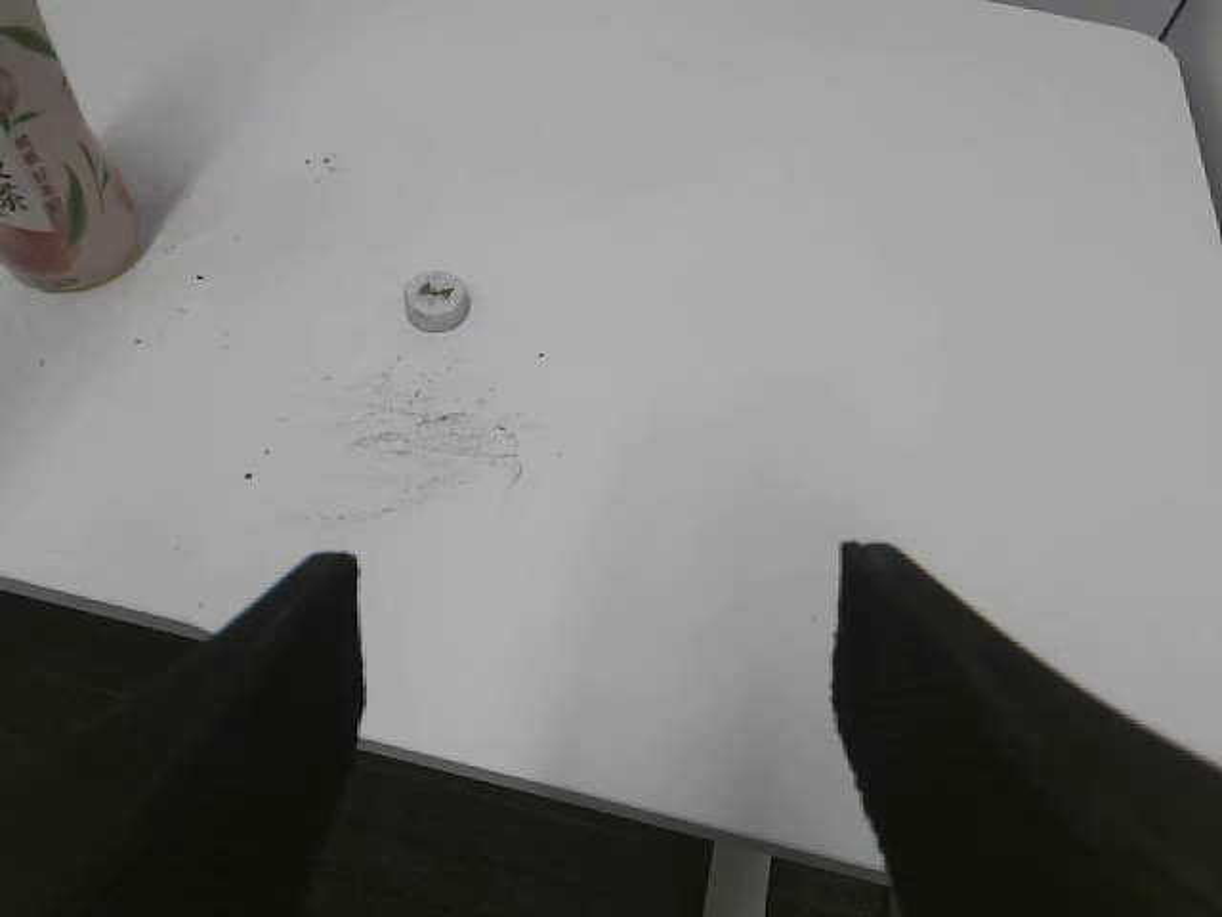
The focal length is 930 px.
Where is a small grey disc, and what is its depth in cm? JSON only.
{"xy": [436, 298], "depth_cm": 44.6}
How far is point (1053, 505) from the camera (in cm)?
42.2
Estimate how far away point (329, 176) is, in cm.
50.1
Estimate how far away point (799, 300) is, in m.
0.481
